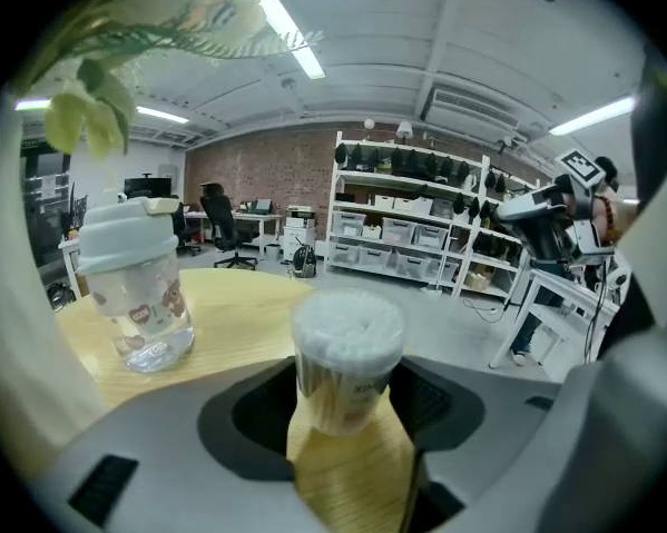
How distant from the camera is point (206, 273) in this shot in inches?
12.47

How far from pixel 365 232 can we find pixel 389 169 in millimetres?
871

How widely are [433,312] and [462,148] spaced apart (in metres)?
2.655

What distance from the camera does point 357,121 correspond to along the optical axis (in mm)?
2357

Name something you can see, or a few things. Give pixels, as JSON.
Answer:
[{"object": "pale lid", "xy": [347, 318]}, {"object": "clear cylindrical cotton swab container", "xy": [347, 366]}]

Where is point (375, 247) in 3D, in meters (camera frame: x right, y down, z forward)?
(0.591, -0.269, 2.304)

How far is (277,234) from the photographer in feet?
10.173

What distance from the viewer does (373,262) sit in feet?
7.476

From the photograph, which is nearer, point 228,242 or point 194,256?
point 228,242

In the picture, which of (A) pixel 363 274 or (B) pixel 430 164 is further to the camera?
(A) pixel 363 274

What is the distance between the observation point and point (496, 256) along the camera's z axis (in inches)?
73.21

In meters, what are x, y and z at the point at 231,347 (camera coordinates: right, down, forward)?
(-0.108, 0.084, 0.150)

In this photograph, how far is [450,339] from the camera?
1223 mm

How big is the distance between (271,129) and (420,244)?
11.383 ft

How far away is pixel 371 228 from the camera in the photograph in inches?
85.90

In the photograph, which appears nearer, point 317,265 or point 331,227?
point 331,227

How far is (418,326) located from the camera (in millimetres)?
1397

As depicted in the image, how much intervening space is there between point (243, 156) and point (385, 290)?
3.844m
